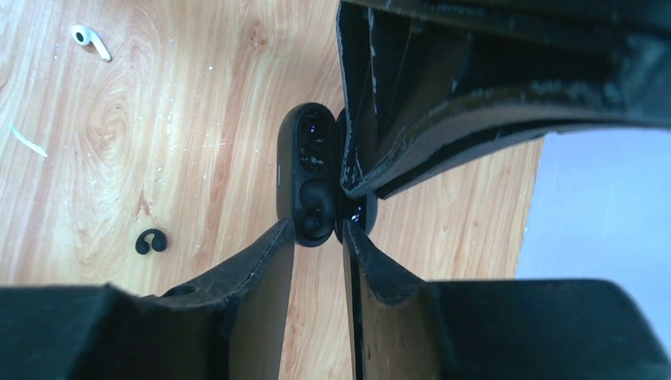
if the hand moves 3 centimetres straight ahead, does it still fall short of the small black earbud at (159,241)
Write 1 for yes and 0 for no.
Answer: 1
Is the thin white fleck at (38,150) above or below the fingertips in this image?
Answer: In the image, the thin white fleck at (38,150) is above the fingertips.
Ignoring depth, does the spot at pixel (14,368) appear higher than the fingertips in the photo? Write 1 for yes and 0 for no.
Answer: 0.
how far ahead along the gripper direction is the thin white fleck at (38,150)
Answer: 12.1 centimetres along the approach axis.
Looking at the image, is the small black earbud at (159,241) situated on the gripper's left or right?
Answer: The small black earbud at (159,241)? left.
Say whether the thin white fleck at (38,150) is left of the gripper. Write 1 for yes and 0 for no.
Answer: 1
